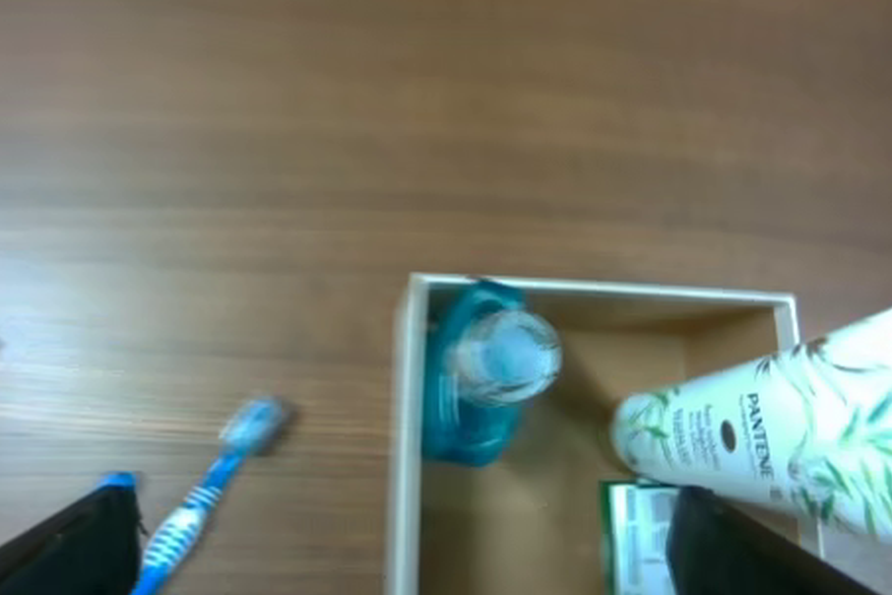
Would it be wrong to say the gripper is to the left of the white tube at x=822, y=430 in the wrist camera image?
no
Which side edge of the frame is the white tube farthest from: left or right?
left
